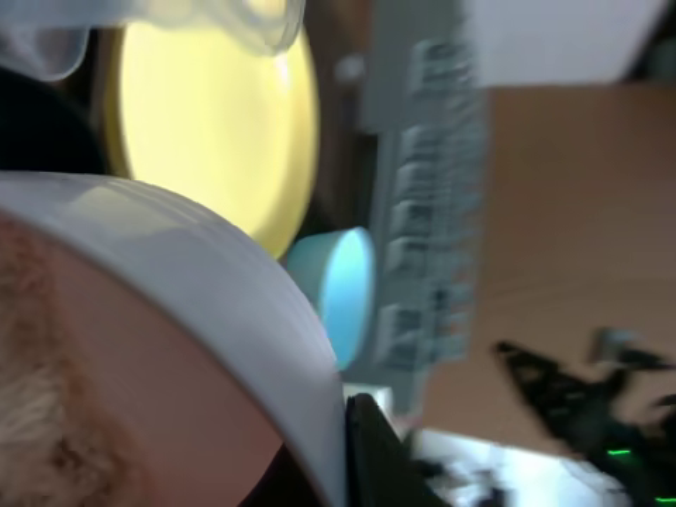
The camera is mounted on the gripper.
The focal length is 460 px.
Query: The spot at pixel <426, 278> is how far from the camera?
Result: 46.5 cm
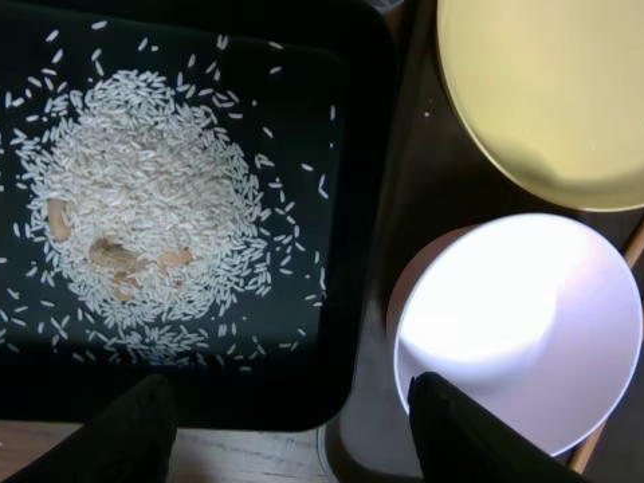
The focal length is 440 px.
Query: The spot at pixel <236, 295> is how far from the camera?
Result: 22.1 cm
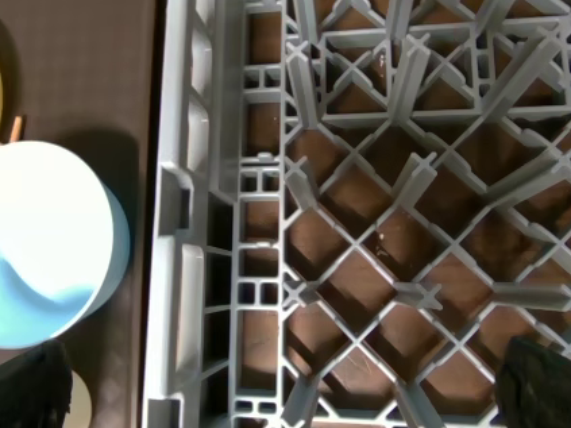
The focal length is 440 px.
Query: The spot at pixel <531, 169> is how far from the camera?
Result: 19.2 cm
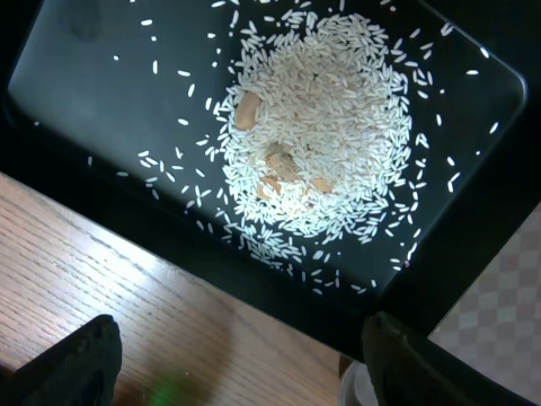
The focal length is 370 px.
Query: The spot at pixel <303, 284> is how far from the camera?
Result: 23.0 cm
